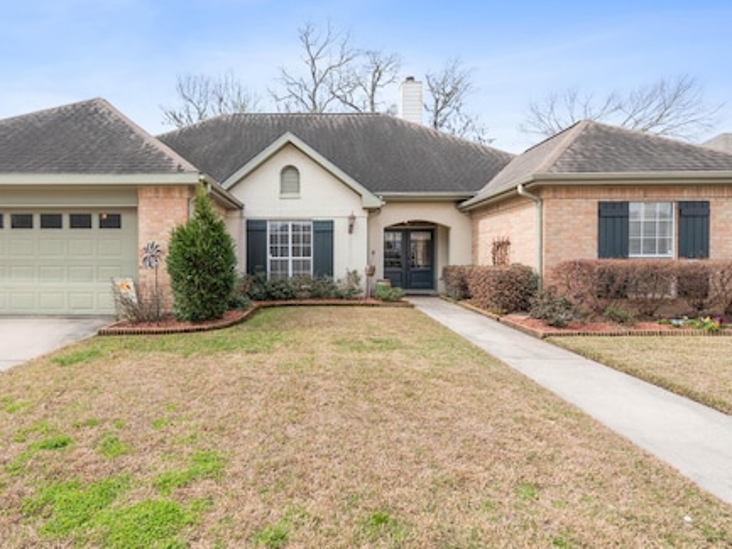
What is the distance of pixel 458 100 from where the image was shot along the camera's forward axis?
2880cm

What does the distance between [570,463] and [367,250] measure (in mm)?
10632

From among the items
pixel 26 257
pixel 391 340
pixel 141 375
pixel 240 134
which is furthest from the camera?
pixel 240 134

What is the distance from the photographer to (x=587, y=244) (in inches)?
445

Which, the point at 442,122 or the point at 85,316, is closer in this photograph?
the point at 85,316

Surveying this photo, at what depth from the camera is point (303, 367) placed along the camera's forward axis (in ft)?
19.1

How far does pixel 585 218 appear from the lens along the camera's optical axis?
1131 cm

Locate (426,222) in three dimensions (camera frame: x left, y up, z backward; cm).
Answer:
(-197, 180, -1591)

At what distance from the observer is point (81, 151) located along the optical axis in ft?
31.9

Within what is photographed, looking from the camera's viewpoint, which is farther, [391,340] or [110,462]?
[391,340]

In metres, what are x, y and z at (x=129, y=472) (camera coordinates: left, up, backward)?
(1.65, -1.37, -2.95)

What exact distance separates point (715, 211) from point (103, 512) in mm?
13518

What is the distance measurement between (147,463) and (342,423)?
165cm

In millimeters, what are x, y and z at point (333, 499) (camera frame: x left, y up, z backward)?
(216, -1393, -2806)

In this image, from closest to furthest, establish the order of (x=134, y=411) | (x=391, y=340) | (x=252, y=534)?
(x=252, y=534), (x=134, y=411), (x=391, y=340)

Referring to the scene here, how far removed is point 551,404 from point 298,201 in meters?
9.47

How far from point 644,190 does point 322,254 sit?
315 inches

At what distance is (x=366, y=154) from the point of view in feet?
55.5

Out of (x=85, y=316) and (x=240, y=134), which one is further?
(x=240, y=134)

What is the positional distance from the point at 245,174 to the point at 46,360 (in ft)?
26.0

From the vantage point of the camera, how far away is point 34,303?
9416 millimetres

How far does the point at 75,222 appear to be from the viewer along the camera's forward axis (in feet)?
31.5

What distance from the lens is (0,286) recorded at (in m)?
9.31
